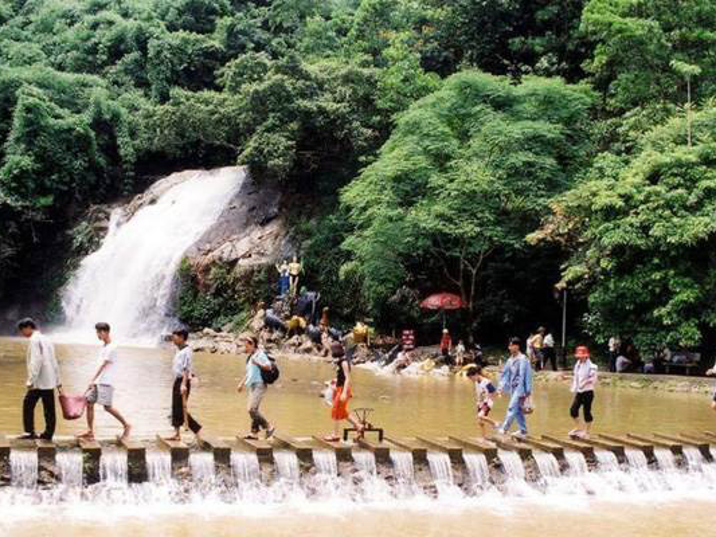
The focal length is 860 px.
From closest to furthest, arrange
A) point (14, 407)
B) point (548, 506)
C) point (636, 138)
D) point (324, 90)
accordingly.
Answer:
1. point (548, 506)
2. point (14, 407)
3. point (636, 138)
4. point (324, 90)

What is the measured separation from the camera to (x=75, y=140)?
37807 millimetres

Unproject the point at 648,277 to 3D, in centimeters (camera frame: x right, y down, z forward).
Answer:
(784, 24, 2314)

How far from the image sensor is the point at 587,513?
34.1ft

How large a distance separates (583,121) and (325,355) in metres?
12.2

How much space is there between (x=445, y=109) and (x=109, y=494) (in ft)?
74.7

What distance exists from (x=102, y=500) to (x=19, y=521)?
101cm

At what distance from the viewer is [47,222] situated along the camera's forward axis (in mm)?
38268

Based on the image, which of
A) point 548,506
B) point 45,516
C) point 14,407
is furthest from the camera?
point 14,407

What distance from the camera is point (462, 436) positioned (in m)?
13.3

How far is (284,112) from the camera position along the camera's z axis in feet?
113

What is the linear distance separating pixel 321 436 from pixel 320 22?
37186 mm

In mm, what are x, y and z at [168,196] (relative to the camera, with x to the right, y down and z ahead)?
(-8487, -3221, 38266)

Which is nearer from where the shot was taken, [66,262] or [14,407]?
[14,407]

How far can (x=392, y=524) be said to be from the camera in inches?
374

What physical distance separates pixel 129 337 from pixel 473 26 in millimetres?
20995

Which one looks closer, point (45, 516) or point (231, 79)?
point (45, 516)

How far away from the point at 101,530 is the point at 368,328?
21803 mm

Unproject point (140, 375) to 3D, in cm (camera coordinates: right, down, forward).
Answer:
(-527, 258, 2066)

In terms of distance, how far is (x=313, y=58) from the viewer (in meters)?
41.6

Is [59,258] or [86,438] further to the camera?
[59,258]

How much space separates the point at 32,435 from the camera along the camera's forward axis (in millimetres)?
10166

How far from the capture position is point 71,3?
5106 centimetres
